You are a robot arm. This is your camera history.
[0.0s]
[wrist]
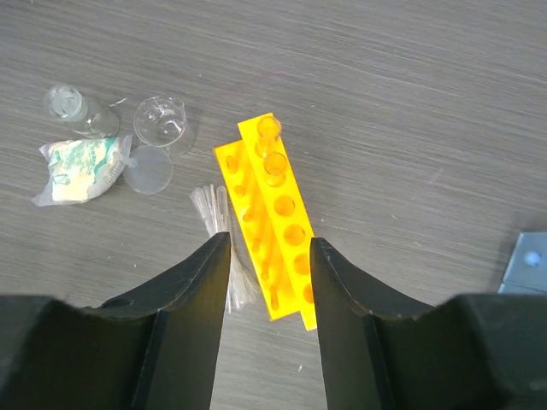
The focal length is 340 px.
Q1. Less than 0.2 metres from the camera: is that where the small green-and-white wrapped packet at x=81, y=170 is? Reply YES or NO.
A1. NO

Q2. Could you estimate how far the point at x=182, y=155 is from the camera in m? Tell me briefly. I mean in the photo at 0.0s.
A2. Roughly 0.435 metres.

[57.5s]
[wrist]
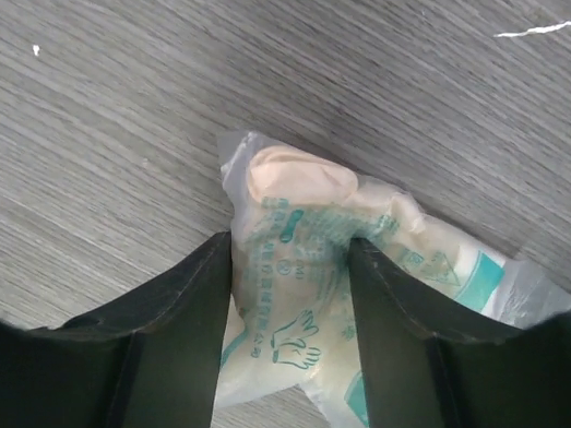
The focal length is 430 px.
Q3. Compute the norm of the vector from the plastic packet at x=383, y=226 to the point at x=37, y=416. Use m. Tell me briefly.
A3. They're about 0.107 metres apart.

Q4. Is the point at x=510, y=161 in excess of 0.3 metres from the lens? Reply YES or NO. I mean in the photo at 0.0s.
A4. YES

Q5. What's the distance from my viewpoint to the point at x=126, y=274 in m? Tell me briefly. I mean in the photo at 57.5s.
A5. Somewhere near 0.162 metres.

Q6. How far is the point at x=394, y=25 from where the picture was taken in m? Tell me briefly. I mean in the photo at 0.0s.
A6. The depth is 0.455 metres.

